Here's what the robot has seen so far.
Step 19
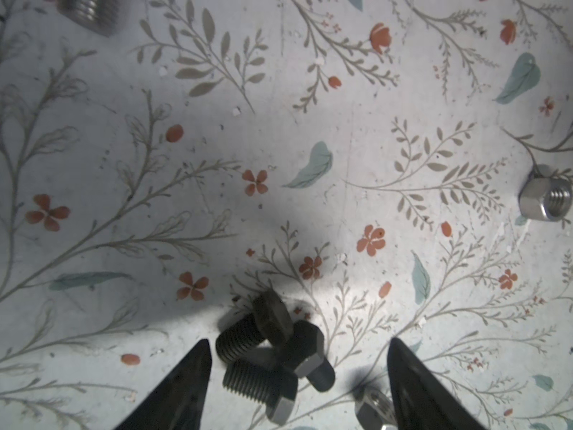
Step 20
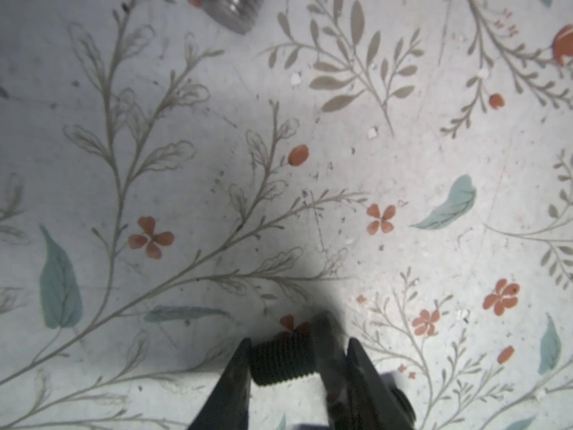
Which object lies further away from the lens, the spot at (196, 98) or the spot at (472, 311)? That would be the spot at (472, 311).
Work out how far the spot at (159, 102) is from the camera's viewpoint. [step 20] That's 7.8 centimetres.
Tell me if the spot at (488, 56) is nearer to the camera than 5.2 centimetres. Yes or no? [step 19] no
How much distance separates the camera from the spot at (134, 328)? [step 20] Around 9.3 centimetres.
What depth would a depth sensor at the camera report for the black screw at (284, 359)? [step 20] Looks like 9.0 centimetres.
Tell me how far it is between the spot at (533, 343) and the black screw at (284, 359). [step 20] Approximately 11.9 centimetres.
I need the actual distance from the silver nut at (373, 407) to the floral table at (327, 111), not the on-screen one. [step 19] Estimated: 14.5 centimetres.
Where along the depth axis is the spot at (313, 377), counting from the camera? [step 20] I'd say 10.3 centimetres.
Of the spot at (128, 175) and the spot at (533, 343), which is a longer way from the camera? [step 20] Farther: the spot at (533, 343)
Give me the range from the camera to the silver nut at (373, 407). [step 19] About 12.6 centimetres from the camera.
